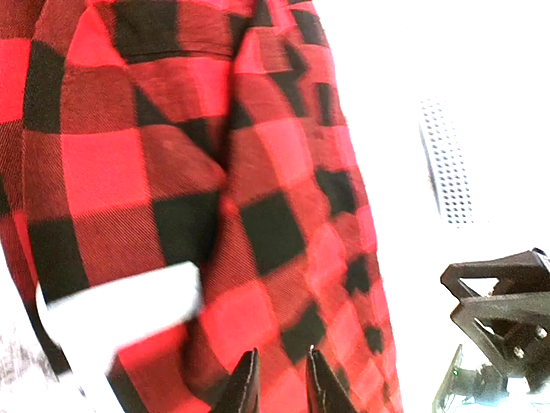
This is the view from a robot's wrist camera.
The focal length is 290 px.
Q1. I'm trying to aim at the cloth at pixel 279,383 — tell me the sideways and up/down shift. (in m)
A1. Left by 0.002 m and down by 0.080 m.

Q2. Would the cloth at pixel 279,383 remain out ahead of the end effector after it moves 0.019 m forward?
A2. Yes.

